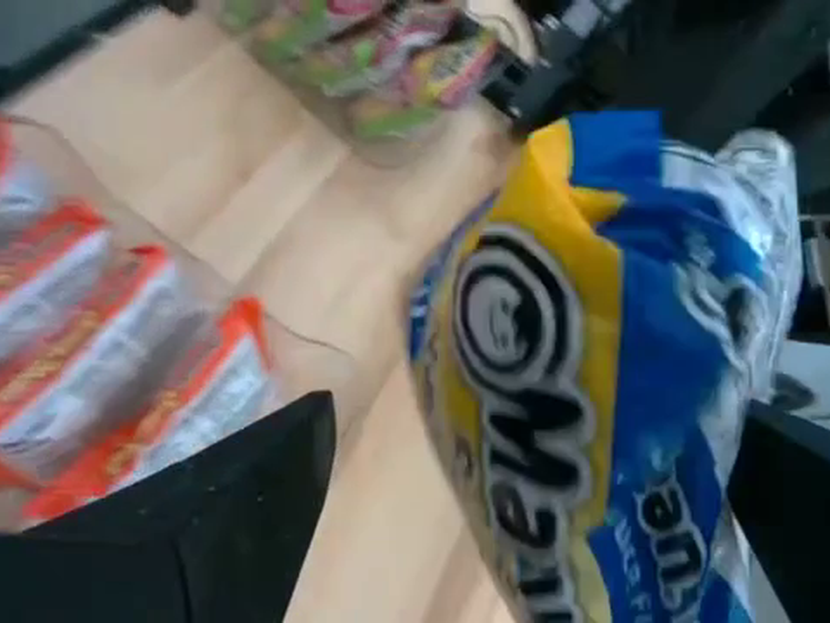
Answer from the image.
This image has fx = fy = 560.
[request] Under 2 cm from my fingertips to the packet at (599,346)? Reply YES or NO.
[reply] NO
